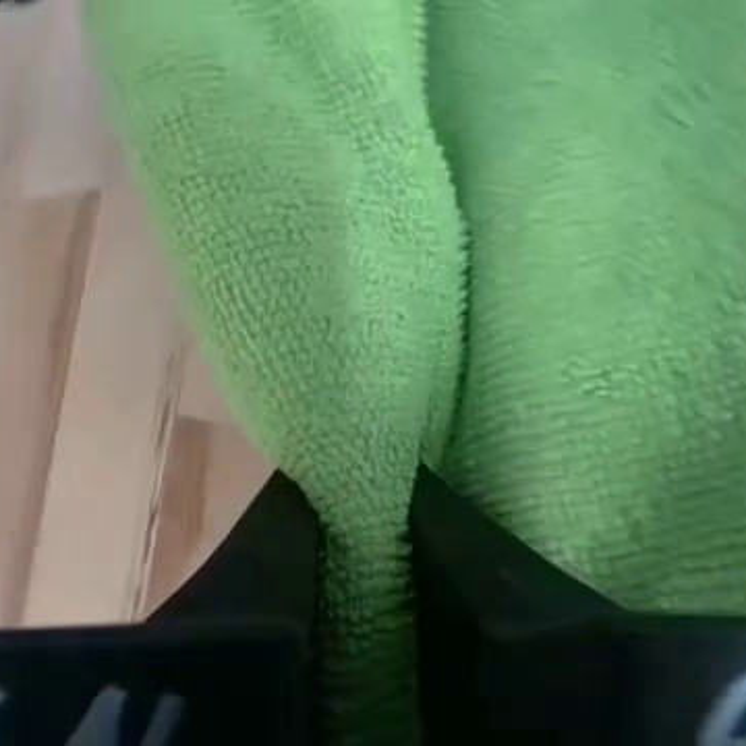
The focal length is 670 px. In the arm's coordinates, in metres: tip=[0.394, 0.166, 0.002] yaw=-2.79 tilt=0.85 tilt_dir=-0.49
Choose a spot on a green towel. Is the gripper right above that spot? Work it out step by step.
Green towel: pixel (374, 498)
Going straight down, the gripper lands at: (372, 492)
Gap right in the image: about 0.012 m
Gap up in the image: about -0.002 m
Image right, in the arm's axes = (cos(yaw), sin(yaw)) = (cos(-2.79), sin(-2.79)) = (-0.939, -0.344)
Image up, in the arm's axes = (-sin(yaw), cos(yaw)) = (0.344, -0.939)
Move = gap right * image right + gap up * image up = 0.012 * (-0.939, -0.344) + (-0.002) * (0.344, -0.939) = (-0.012, -0.002) m
Target = tip + move = (0.394, 0.166) + (-0.012, -0.002) = (0.382, 0.164) m
Length of the move = sqrt((-0.012)^2 + (-0.002)^2) = 0.012 m
Lined up (within 0.02 m)? 0.012 < 0.02, so yes
